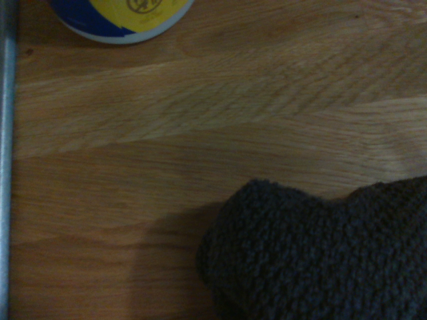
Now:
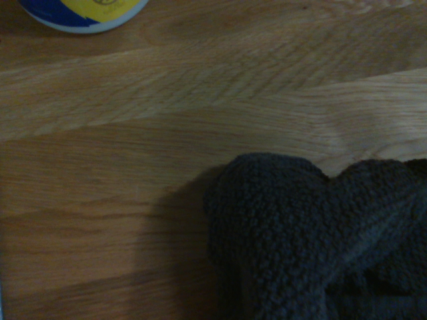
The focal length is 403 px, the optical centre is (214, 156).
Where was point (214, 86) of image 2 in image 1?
[254, 101]
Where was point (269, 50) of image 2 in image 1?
[317, 62]
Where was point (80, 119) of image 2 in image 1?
[108, 135]
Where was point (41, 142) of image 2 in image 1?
[66, 159]
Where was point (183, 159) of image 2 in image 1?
[218, 181]
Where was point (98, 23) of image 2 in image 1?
[134, 33]
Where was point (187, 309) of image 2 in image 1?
out of view
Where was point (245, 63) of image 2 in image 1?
[290, 76]
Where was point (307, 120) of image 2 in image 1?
[361, 140]
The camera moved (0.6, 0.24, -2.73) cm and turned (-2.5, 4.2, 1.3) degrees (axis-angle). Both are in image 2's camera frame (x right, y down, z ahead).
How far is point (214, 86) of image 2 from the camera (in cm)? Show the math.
Same point in image 1: (254, 101)
Lens distortion: small
Corrected for the turn = (254, 101) rotated by (2.5, -4.2, -1.3) degrees = (223, 83)
Parallax in x = 223 - 214 = 9 px, too small to triangulate
Depth by eye ≈ 28.1 cm
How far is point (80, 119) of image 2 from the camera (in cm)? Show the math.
Same point in image 1: (108, 135)
Lens distortion: small
Corrected for the turn = (108, 135) rotated by (2.5, -4.2, -1.3) degrees = (75, 119)
Parallax in x = 75 - 80 = -5 px, too small to triangulate
Depth by eye ≈ 27.0 cm
